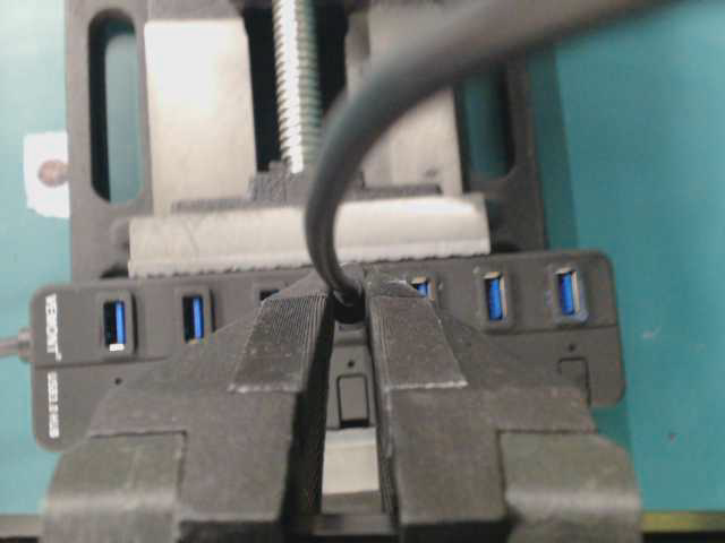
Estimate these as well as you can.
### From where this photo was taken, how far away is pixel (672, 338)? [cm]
I'd estimate 26.4 centimeters.

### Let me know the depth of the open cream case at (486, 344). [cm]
I can't spot any open cream case.

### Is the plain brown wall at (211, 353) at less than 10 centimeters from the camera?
I can't spot any plain brown wall.

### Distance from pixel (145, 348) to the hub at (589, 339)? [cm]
Somewhere around 12.7 centimeters.

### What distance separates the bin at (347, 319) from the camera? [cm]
I can't tell, because I don't see any bin.

